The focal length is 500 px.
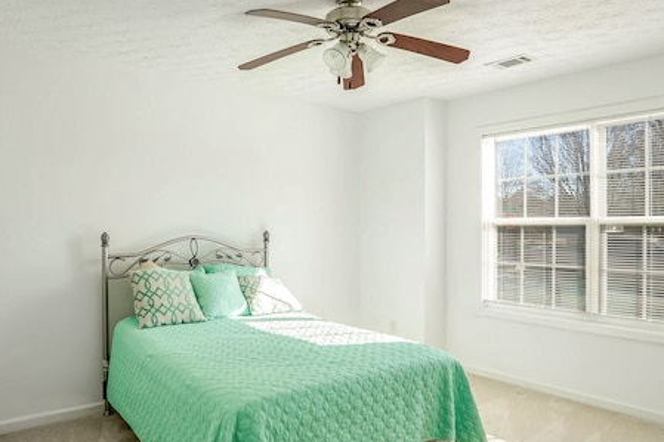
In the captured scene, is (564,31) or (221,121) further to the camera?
(221,121)

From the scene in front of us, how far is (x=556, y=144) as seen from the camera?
163 inches

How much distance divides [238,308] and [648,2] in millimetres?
3124

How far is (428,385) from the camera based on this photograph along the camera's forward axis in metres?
2.63

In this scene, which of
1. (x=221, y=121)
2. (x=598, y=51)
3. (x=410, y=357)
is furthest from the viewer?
(x=221, y=121)

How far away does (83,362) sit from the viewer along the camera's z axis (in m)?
3.48

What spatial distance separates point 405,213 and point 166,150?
2228mm

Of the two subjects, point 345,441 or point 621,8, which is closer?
point 345,441

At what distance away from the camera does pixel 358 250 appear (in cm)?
526

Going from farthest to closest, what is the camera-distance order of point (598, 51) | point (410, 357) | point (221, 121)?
point (221, 121), point (598, 51), point (410, 357)

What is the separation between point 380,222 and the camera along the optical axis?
5.03 meters

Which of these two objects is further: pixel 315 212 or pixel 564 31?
pixel 315 212

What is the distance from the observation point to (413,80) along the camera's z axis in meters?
4.08

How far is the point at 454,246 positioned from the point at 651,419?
6.45ft

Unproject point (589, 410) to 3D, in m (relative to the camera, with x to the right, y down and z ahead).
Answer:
(1.85, 1.36, 3.66)

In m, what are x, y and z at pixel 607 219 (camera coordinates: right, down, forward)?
(2.07, -0.01, 3.83)

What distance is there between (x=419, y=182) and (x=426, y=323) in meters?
1.29

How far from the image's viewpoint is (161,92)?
3.87 meters

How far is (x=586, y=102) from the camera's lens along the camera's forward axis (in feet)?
12.6

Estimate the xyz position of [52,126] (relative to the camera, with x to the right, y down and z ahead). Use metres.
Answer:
(-1.89, -0.64, 3.37)

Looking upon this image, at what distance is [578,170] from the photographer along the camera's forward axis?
158 inches

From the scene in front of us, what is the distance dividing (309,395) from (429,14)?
6.88ft

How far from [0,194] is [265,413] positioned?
2.35 metres
